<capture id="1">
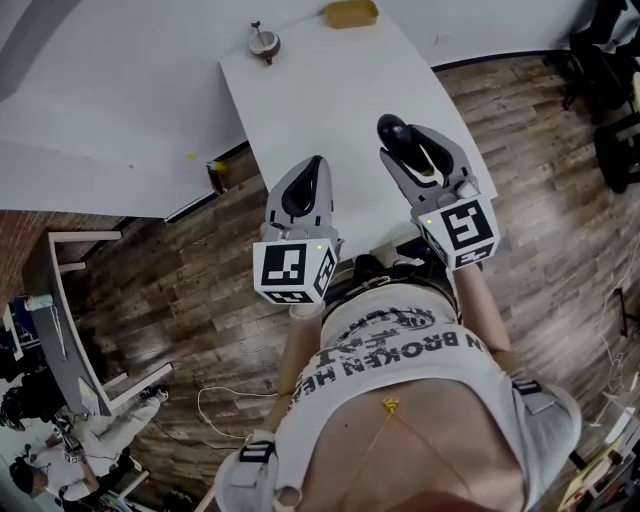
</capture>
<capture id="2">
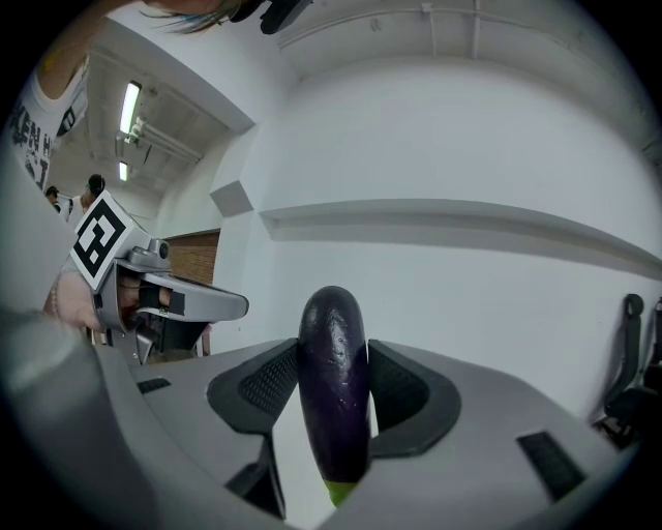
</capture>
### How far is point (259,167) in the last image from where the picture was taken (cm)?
91.6 centimetres

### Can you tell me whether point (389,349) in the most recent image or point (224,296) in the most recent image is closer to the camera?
point (389,349) in the most recent image

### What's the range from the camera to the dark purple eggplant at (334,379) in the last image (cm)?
8.4 centimetres

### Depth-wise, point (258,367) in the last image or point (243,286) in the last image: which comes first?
point (258,367) in the last image

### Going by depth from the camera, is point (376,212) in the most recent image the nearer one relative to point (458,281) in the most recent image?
no

